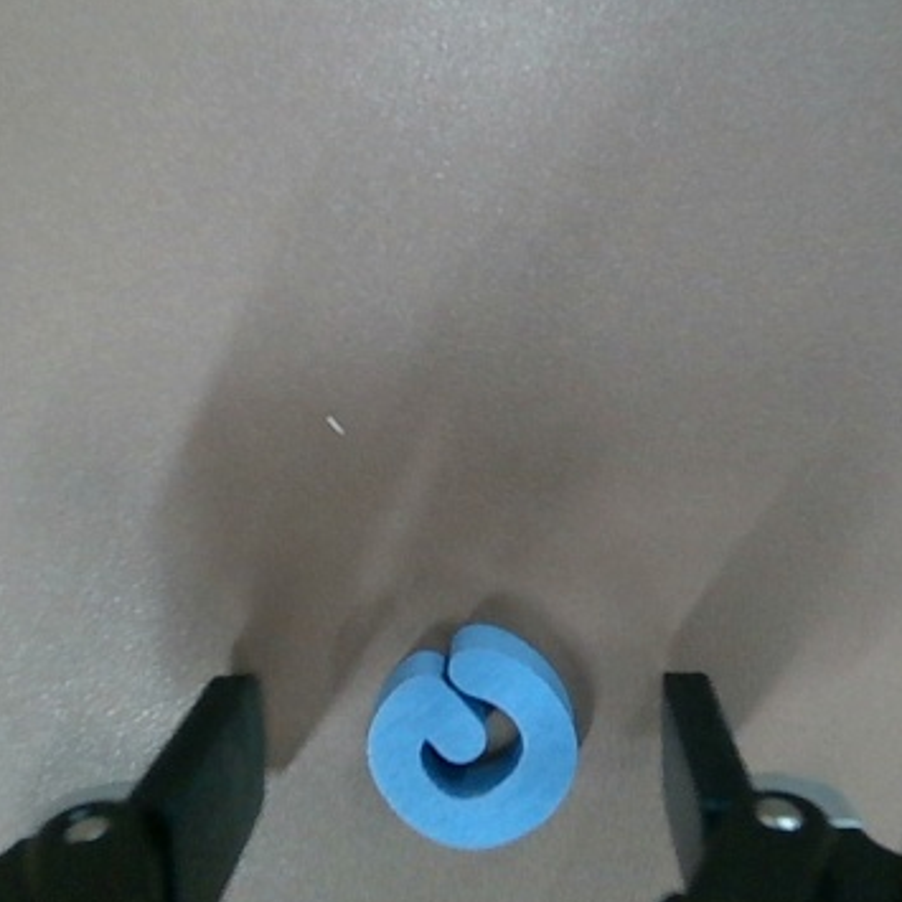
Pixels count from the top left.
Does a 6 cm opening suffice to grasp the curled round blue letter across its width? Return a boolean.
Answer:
True
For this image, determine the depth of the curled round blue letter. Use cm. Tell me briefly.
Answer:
15.0 cm, roughly.
